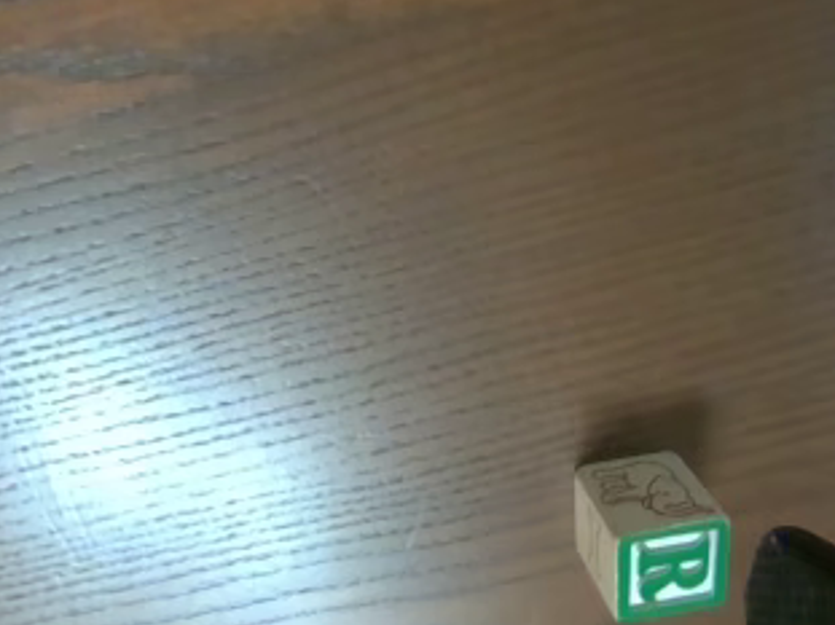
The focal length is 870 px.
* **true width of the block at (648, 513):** 39 mm
